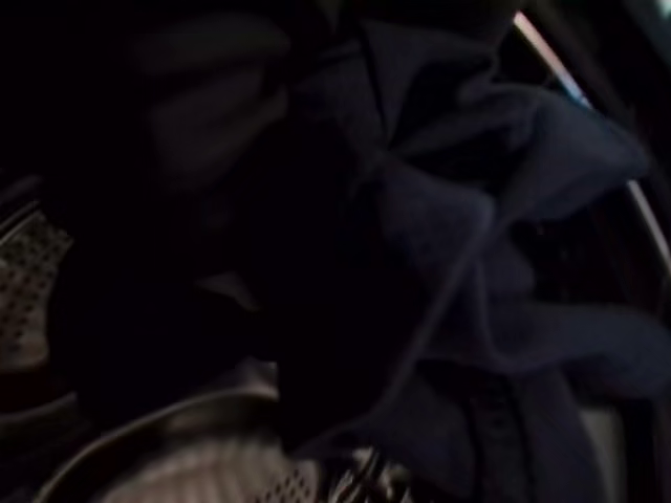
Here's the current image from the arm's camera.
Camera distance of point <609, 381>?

Looking through the camera, point <609, 381> is about 7.3 centimetres away.

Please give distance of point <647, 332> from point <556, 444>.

The estimated distance from point <556, 444> to point <647, 332> is 3.3 centimetres.

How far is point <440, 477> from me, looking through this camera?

The camera sees point <440, 477> at a depth of 7.0 centimetres.

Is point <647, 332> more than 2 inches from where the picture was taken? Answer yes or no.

Yes.

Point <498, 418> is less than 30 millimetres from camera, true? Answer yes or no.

No.

